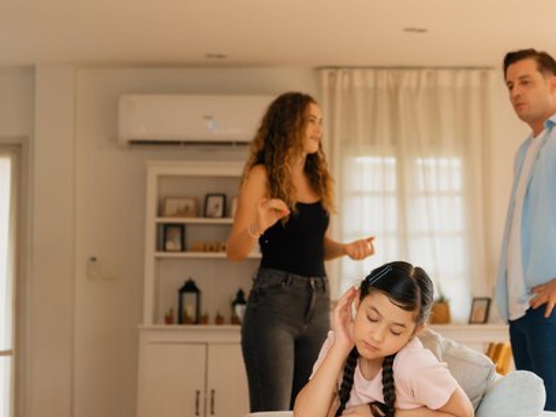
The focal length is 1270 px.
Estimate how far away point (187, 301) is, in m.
7.566
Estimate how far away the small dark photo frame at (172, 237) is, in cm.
760.2
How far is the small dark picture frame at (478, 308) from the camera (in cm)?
752.7
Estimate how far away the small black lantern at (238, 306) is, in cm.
750.0
